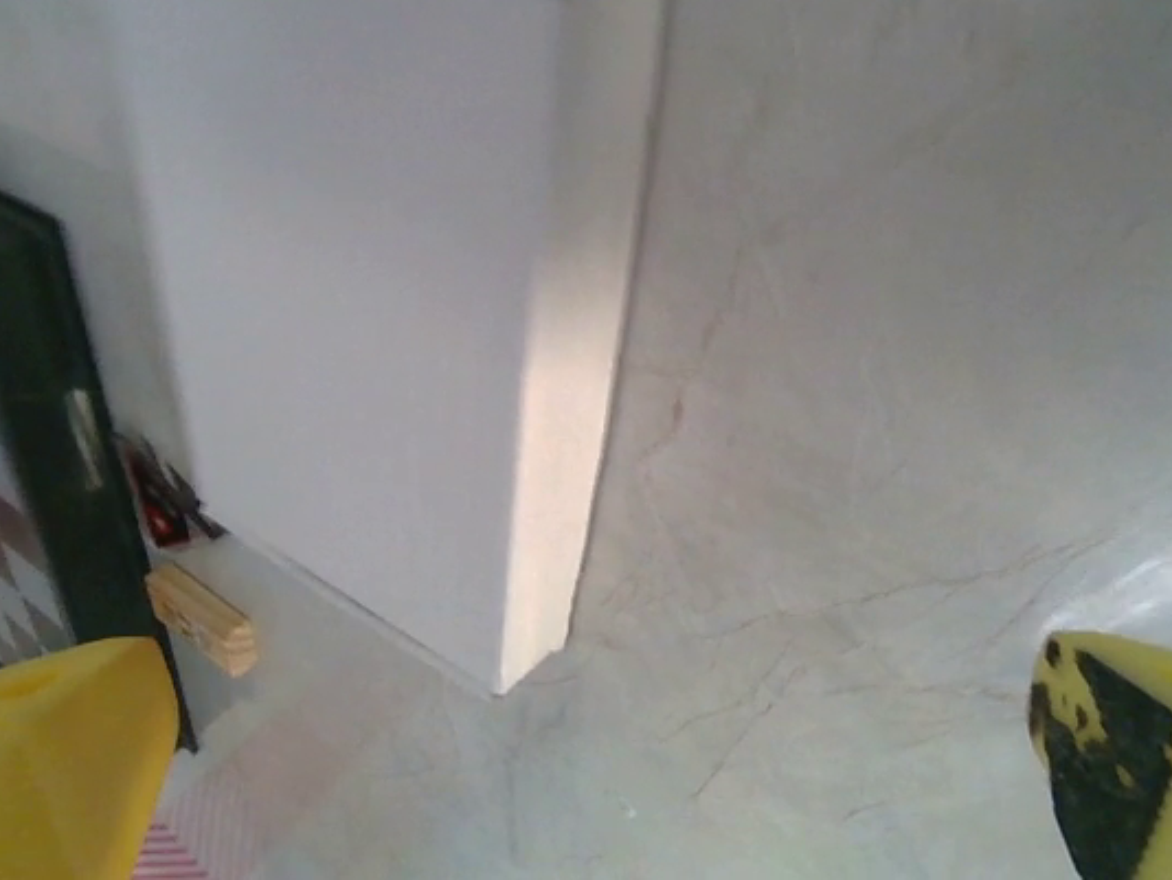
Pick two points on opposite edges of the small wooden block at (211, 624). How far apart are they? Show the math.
True span: about 6.7 cm
Edge pixels: (148, 575), (255, 659)
Span in pixels = sqrt((255 - 148)^2 + (659 - 575)^2) = 136 px
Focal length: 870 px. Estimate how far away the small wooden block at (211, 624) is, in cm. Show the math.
Depth = focal length * true span / span in pixels = 870 * 6.7 / 136 = 42.9 cm
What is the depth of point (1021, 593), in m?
0.173
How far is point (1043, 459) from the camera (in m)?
0.159
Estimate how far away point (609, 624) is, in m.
0.251
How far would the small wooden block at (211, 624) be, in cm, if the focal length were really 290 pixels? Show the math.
Depth = focal length * true span / span in pixels = 290 * 6.7 / 136 = 14.3 cm
